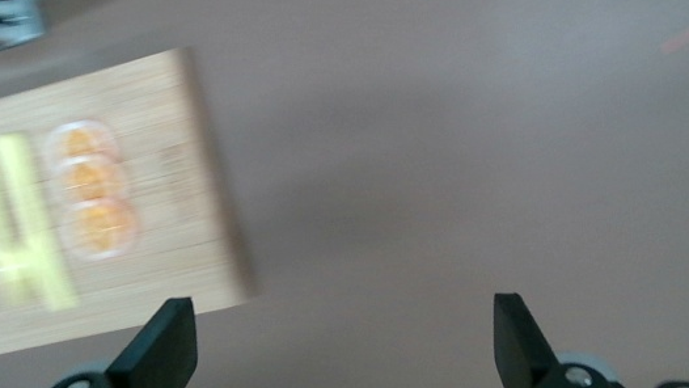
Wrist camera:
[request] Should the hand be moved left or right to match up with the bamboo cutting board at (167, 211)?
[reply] Left.
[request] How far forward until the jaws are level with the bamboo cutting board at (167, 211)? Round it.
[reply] Roughly 0.29 metres.
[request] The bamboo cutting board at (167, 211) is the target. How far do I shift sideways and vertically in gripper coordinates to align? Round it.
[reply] Left 0.18 metres, down 0.06 metres.
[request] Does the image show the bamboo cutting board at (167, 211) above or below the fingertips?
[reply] Above.
